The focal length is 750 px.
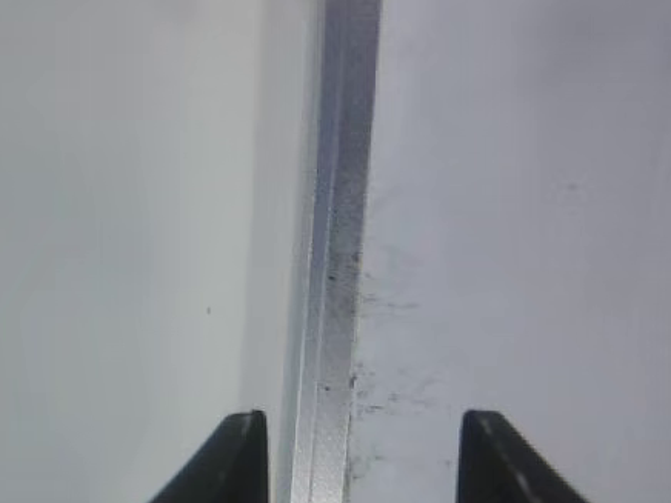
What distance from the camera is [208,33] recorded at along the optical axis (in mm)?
204

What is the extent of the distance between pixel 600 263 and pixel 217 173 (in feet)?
0.38

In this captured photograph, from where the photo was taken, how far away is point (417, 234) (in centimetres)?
21.7

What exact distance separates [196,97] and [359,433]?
0.11 meters

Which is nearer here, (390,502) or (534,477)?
(534,477)

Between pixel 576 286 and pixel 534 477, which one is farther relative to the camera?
pixel 576 286

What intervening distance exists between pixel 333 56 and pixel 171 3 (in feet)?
0.15

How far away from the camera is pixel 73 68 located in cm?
20.1

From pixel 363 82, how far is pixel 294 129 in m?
0.02

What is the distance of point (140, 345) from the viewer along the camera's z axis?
0.695ft

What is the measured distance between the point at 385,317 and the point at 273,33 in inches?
3.34

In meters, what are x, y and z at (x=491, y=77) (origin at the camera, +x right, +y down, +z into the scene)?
(0.044, -0.049, 0.215)

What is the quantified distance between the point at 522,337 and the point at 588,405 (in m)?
0.03

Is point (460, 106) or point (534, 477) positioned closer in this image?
point (534, 477)

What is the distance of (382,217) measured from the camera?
21.5 cm

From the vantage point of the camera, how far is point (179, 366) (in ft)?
0.70

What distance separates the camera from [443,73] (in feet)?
0.70

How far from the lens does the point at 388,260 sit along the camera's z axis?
217 millimetres

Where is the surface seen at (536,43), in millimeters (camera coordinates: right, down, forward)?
(57, -59, 216)

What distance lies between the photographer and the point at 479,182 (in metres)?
0.22

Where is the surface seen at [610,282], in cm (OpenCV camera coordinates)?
(8.3, 0.9, 22.9)
